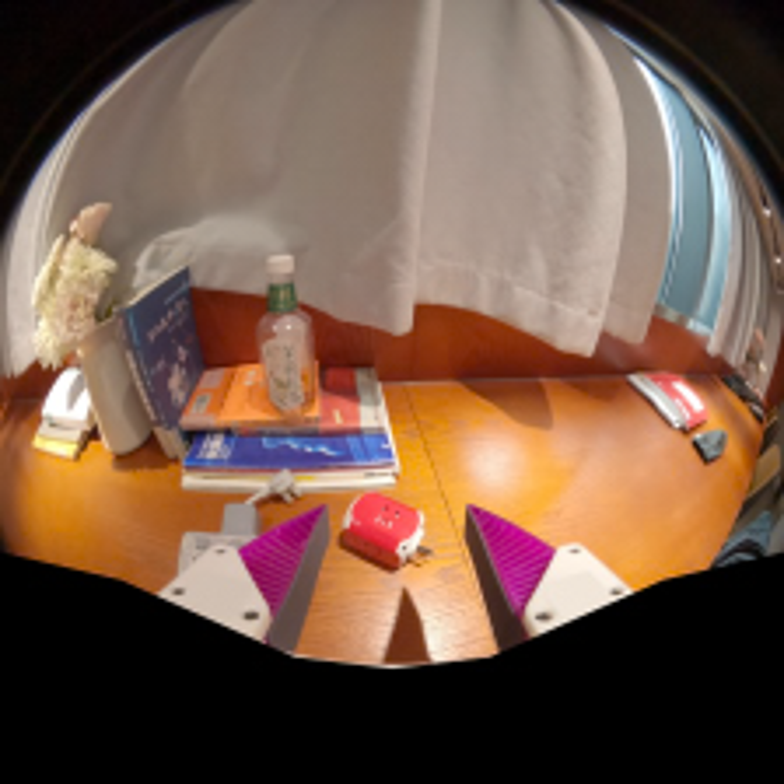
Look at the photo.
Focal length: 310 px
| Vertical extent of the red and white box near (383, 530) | 6 cm |
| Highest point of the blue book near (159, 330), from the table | 23 cm |
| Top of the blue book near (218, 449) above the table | 3 cm |
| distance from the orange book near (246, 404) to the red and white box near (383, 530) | 26 cm |
